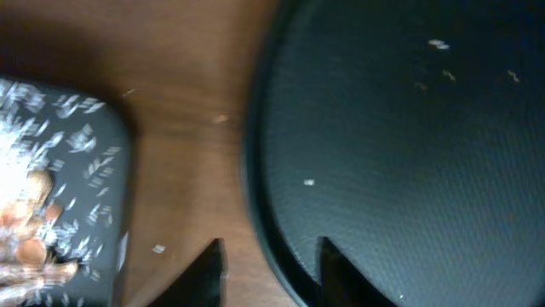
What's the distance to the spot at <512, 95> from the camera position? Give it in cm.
19.5 centimetres
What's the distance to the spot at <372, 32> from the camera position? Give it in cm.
17.8 centimetres
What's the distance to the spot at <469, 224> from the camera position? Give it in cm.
21.6 centimetres
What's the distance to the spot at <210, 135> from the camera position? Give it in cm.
18.7 centimetres
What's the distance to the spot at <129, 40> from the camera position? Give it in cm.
17.0 centimetres
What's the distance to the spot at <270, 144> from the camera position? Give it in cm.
18.9 centimetres
